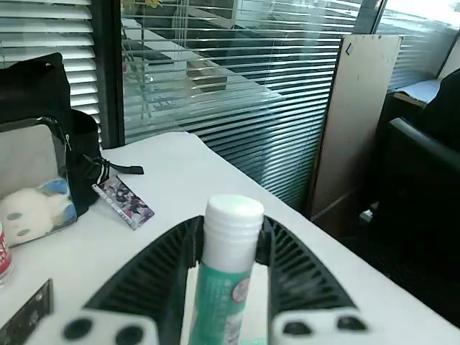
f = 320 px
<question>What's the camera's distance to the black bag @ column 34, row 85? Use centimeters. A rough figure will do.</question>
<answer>41 centimeters</answer>
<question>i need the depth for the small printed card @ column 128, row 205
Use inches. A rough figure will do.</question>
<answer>21 inches</answer>
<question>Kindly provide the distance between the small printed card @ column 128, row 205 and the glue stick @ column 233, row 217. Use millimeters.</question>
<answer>452 millimeters</answer>
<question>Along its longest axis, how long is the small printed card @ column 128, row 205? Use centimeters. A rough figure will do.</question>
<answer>10 centimeters</answer>
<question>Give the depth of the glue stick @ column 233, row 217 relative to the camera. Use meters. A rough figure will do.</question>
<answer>0.12 meters</answer>
